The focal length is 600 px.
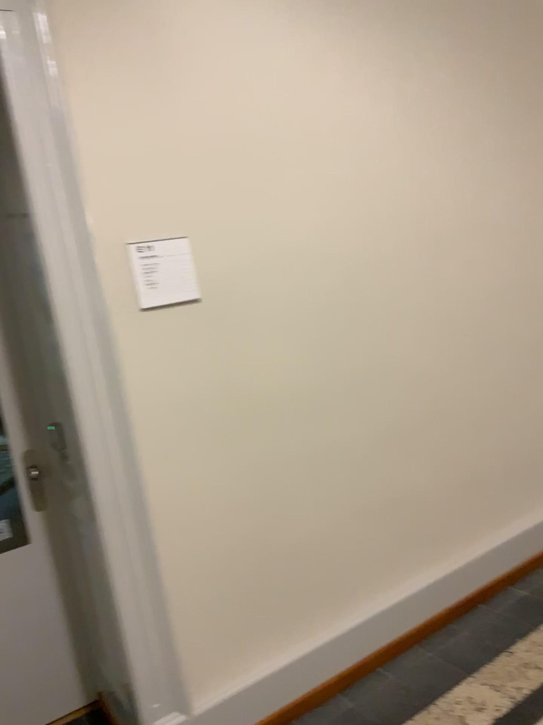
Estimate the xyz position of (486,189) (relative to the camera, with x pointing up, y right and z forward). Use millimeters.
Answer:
(755, 992, 2754)

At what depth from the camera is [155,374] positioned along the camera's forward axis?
193 centimetres

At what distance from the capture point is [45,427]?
234 centimetres

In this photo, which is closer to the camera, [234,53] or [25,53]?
[25,53]

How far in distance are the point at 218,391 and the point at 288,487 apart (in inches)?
18.1

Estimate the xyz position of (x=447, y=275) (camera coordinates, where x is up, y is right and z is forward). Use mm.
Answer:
(347, 769, 2613)

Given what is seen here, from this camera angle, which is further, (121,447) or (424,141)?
(424,141)

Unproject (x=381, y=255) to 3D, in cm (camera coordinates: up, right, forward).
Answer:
(40, 45, 243)

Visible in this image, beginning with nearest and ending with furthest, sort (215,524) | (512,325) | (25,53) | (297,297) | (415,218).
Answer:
1. (25,53)
2. (215,524)
3. (297,297)
4. (415,218)
5. (512,325)

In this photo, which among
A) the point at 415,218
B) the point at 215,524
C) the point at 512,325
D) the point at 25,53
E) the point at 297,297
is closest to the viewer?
the point at 25,53

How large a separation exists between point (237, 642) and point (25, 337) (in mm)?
1369

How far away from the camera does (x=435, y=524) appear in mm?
2566

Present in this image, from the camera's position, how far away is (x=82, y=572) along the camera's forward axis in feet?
7.88

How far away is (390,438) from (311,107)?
4.35 feet

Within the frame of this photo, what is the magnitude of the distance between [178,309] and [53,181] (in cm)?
53

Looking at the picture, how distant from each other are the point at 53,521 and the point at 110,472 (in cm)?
74

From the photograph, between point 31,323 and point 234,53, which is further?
point 31,323

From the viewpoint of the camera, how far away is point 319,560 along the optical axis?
226 centimetres

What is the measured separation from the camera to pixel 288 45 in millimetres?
2205

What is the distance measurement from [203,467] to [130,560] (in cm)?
37

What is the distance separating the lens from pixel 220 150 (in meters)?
2.07

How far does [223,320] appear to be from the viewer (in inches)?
81.1

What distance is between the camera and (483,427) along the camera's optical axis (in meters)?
2.72
